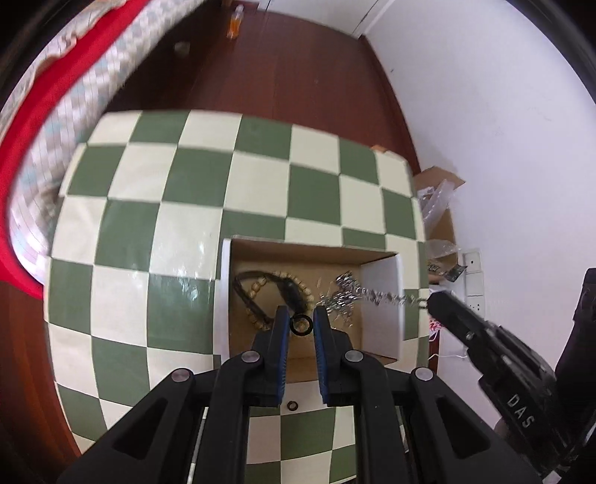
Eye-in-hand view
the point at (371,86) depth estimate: 117.7 cm
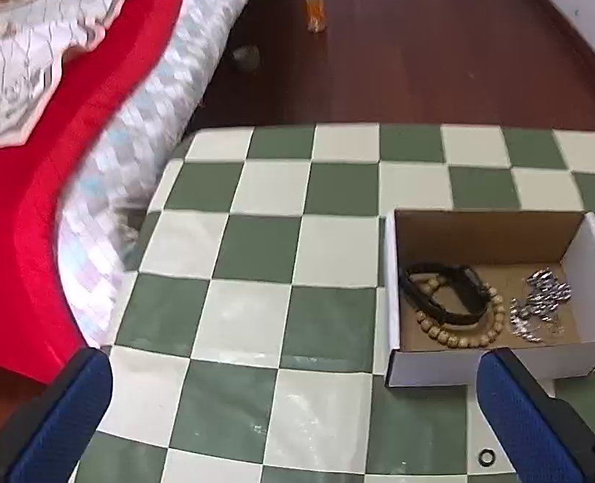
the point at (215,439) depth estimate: 32.1 cm
